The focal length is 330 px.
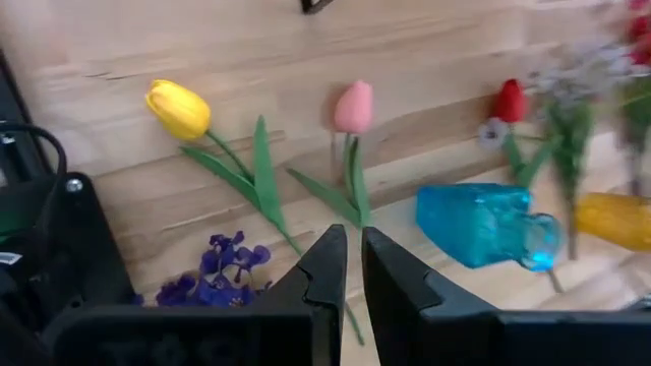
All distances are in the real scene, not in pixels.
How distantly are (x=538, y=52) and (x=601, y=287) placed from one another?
15.63 inches

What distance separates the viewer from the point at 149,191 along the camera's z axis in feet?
0.85

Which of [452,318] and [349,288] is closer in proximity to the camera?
[452,318]

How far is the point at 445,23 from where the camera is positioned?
0.32m

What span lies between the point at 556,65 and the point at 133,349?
490 mm

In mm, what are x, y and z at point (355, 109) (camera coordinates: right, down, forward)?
(24, -66, 286)

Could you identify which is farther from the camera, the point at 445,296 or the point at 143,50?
the point at 143,50

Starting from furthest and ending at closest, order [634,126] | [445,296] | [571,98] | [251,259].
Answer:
[634,126] → [571,98] → [251,259] → [445,296]

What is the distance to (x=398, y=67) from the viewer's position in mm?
316

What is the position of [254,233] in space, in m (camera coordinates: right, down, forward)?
(-0.066, 0.043, 0.297)

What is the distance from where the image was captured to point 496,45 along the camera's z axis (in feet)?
1.16

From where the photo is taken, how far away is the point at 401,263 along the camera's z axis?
0.08m

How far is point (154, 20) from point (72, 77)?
0.227ft

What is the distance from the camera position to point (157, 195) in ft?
0.86

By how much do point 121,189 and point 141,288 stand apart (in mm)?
84

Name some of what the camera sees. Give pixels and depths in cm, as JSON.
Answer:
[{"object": "yellow tulip", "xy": [179, 108], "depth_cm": 22.8}]

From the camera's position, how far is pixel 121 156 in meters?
0.25

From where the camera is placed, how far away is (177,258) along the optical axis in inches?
10.91
